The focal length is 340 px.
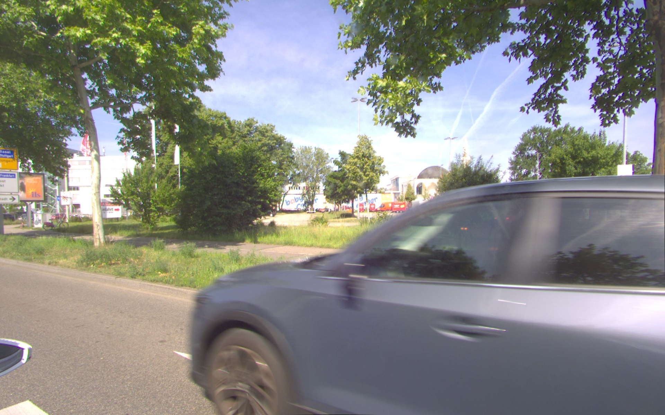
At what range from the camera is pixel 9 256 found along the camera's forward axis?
11.8 meters

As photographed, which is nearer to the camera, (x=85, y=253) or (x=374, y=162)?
(x=85, y=253)

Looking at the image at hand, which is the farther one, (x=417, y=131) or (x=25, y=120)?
(x=25, y=120)

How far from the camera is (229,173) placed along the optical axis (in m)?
18.7

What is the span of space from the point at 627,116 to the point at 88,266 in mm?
13347

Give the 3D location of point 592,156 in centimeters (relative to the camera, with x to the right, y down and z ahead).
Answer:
(2010, -430, 2634)

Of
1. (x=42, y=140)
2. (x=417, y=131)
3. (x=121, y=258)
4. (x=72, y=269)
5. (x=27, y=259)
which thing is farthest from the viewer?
(x=42, y=140)

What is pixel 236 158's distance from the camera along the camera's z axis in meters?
19.3

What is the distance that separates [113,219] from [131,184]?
18.8m

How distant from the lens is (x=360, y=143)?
23916 millimetres

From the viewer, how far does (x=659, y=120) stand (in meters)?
4.21

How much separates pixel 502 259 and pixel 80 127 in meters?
27.6

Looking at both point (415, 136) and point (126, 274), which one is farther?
point (126, 274)

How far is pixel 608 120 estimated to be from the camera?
24.6 feet

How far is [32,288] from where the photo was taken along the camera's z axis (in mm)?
7169

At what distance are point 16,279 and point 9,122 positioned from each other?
16.0 metres

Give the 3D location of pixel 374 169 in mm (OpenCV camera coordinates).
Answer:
(2837, -2857, 22912)

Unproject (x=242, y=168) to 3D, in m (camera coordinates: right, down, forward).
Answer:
(-4.99, -2.43, 18.79)

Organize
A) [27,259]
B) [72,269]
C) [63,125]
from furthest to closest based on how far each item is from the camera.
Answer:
[63,125] > [27,259] > [72,269]

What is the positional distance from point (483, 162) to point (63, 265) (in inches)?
565

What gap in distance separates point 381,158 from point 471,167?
34.6 ft

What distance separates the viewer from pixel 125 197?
23.7 meters

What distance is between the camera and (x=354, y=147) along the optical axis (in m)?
24.2
